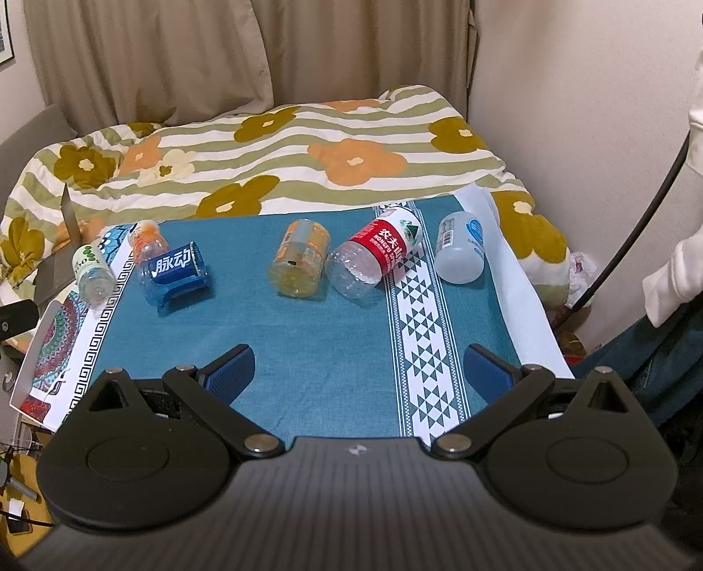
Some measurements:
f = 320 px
Tell which is farther away: the point at (224, 295) or the cloth-covered table at (444, 352).
point at (224, 295)
Depth-wise, the point at (282, 50) or the wall at (571, 110): which comes first?
wall at (571, 110)
How much more depth does the point at (103, 249) have than the point at (483, 381) (centimeters)? Number only.
36.0
In this picture, how far from the camera is the point at (435, 138) (centimeters)? Number only.
101.4
